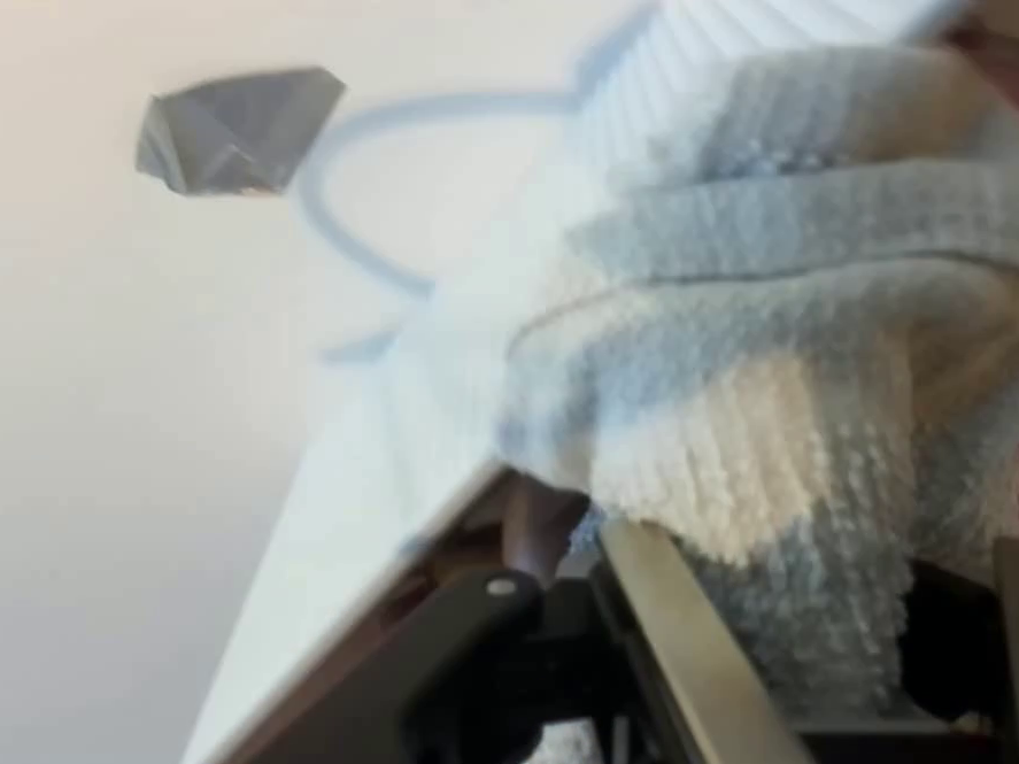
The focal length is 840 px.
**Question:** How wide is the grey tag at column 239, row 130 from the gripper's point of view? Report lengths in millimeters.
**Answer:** 40 millimeters

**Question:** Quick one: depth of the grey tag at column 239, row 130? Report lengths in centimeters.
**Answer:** 28.6 centimeters

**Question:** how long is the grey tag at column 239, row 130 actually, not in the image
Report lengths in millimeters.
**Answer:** 62 millimeters

